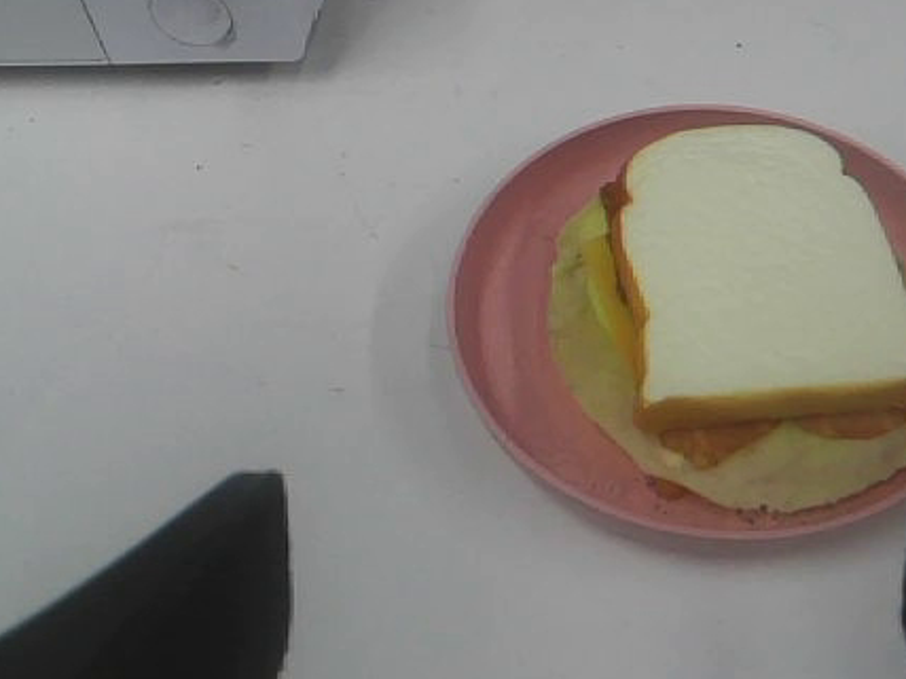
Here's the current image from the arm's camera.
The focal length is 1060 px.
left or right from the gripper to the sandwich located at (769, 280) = right
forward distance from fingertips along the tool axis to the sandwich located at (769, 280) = 26 centimetres
